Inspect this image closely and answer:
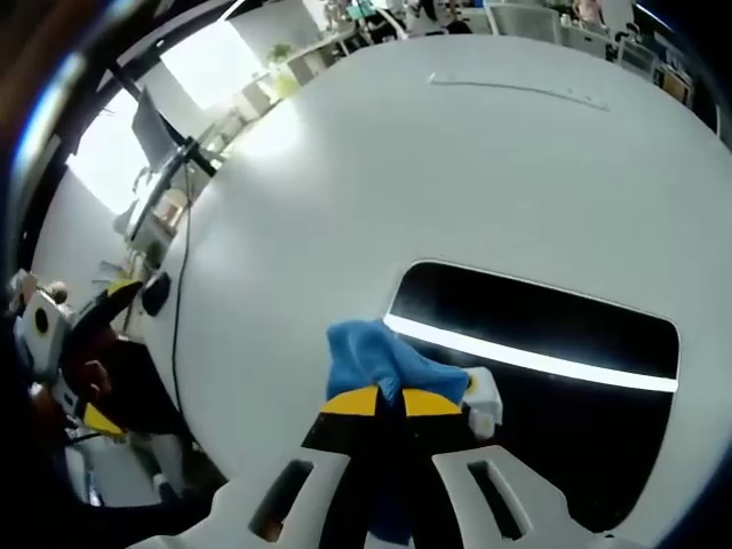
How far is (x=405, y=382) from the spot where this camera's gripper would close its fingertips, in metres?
0.022

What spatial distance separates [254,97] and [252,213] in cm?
449.5

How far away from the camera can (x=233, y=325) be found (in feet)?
0.664

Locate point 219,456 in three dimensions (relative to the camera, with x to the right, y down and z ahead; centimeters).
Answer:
(-15.7, 17.2, 14.8)

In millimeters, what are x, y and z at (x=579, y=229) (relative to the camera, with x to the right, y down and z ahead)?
(148, -38, 131)

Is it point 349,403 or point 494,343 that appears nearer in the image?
point 349,403

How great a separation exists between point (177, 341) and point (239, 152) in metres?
0.419

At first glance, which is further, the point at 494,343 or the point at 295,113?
the point at 295,113

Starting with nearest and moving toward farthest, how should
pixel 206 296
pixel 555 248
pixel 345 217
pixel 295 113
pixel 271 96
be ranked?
pixel 555 248 → pixel 345 217 → pixel 206 296 → pixel 295 113 → pixel 271 96

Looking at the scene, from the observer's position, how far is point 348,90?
0.370 m

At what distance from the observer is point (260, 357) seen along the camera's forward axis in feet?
0.579

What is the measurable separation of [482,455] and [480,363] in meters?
0.072

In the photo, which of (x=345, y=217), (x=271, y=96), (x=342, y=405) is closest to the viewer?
(x=342, y=405)

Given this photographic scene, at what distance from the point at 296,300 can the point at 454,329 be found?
12.3 cm

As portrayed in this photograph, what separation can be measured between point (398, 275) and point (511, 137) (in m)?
0.187

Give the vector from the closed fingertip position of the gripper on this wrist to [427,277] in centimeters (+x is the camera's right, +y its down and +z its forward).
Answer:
(1.9, -5.7, 2.5)

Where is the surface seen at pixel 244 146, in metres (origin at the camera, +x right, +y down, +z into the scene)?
(-0.313, -0.309, 0.431)

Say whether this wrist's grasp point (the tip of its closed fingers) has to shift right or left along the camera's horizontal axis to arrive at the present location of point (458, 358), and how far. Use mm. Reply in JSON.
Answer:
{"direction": "right", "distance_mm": 33}

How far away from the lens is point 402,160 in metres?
0.216

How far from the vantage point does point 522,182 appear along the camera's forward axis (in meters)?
0.163

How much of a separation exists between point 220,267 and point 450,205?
0.265m

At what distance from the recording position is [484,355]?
122 mm

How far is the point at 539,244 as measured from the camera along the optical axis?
139mm

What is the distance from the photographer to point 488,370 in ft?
0.385

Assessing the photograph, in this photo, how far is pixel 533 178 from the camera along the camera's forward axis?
0.160m

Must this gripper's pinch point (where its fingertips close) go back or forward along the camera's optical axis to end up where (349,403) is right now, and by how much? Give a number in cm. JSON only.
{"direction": "back", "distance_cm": 3.7}

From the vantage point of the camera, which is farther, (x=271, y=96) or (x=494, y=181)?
(x=271, y=96)
